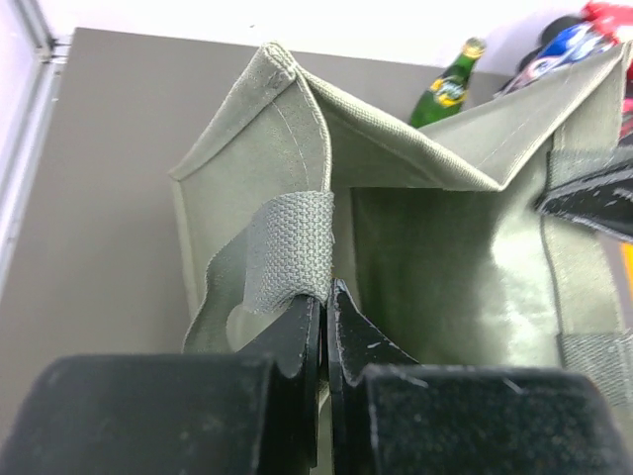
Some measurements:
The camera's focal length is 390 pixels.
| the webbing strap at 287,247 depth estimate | 122 mm |
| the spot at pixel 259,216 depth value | 135 mm |
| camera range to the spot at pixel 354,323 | 98 mm |
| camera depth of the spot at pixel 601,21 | 607 mm |
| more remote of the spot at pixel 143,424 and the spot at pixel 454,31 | The spot at pixel 454,31 |
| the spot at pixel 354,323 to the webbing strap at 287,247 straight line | 36 mm |
